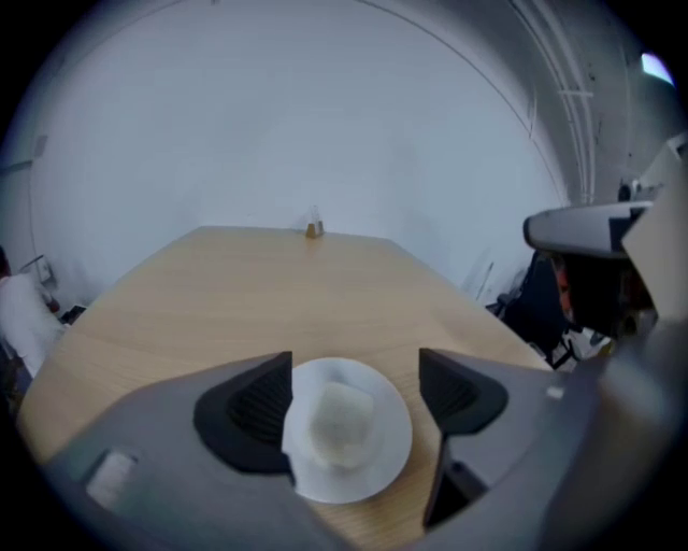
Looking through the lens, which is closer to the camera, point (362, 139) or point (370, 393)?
point (370, 393)

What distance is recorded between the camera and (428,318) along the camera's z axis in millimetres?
320

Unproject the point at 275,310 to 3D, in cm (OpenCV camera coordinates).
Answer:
(-12.6, 6.5, 26.7)

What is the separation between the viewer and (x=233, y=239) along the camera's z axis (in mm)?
492

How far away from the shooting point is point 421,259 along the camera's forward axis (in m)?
0.97

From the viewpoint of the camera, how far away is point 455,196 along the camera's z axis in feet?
2.75

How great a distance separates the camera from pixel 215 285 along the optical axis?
0.928 ft

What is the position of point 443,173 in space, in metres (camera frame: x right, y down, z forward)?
(0.539, -0.564, 0.753)

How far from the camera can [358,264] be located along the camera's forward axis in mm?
487

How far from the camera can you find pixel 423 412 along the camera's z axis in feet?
0.51

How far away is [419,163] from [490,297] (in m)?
1.76

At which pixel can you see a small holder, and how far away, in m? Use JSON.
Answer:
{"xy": [314, 226], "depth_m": 0.620}

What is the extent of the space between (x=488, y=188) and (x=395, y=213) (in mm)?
849

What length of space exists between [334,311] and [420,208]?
794 mm

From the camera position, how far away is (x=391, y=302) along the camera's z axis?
1.137 ft

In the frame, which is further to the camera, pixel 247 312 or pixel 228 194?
pixel 228 194

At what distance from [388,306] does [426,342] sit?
10.6 cm

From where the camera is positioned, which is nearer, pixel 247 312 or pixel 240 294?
pixel 247 312
